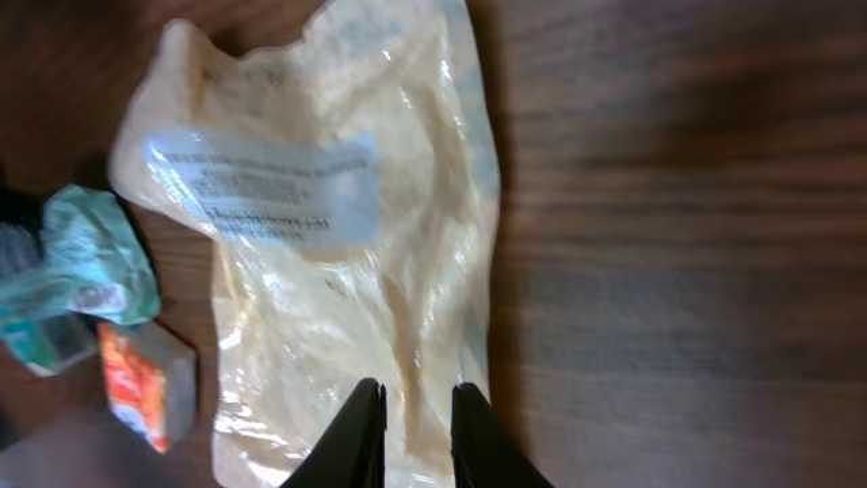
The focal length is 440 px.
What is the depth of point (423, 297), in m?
0.134
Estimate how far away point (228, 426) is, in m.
0.234
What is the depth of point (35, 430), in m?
0.475
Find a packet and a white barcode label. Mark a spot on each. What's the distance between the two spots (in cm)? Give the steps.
Packet: pixel (308, 148), depth: about 13.1 cm
White barcode label: pixel (287, 194), depth: about 12.7 cm
Gap across the image: about 1.5 cm
Depth gap = 13.1 - 12.7 = 0.4 cm
Total distance = sqrt(gap across the image^2 + depth gap^2) = sqrt(1.5^2 + 0.4^2) = 1.6 cm
